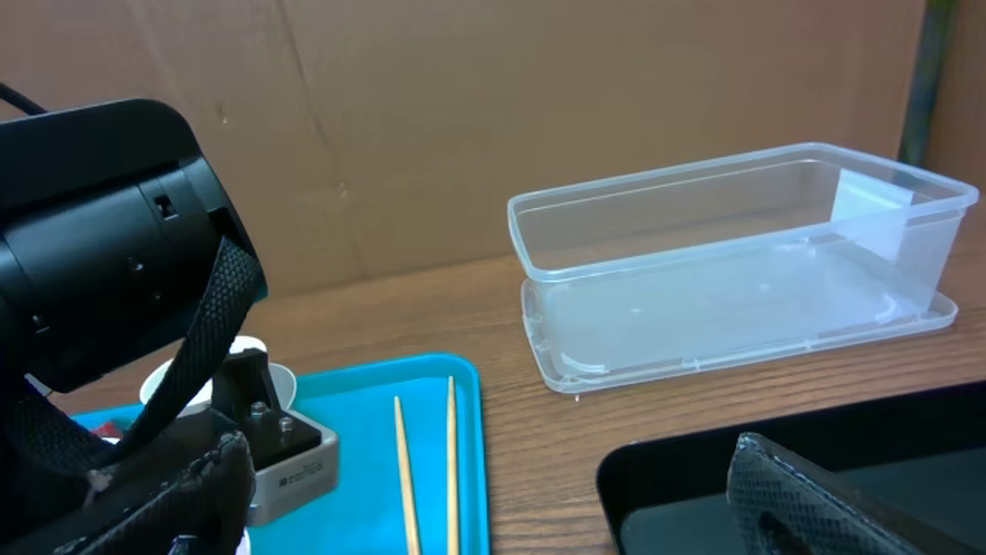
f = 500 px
fingertip plane to the black tray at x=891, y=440 = 141 mm
gripper lateral delta to the black tray = 222 mm to the right
